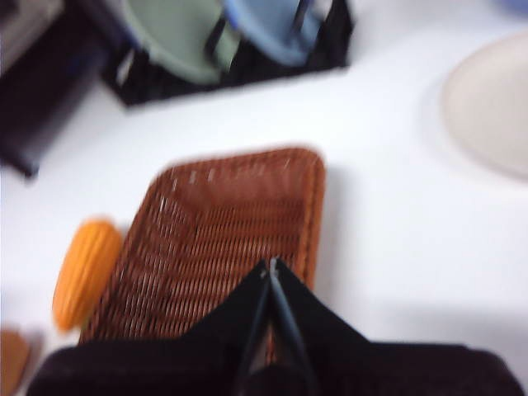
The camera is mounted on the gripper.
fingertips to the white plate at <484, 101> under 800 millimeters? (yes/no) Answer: Yes.
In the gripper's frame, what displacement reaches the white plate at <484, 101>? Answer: 218 millimeters to the right, 26 millimeters up and 274 millimeters forward.
